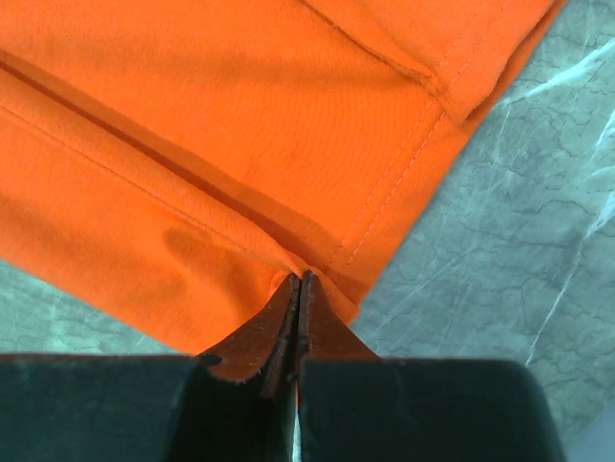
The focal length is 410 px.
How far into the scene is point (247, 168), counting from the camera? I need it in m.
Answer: 0.149 m from the camera.
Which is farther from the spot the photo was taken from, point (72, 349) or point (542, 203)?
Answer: Looks like point (72, 349).
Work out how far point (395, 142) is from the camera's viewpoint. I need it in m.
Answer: 0.144 m or so.
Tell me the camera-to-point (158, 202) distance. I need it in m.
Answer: 0.149 m from the camera.
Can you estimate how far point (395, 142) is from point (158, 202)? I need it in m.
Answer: Just about 0.086 m.
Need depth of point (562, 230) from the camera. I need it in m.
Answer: Maybe 0.154 m.
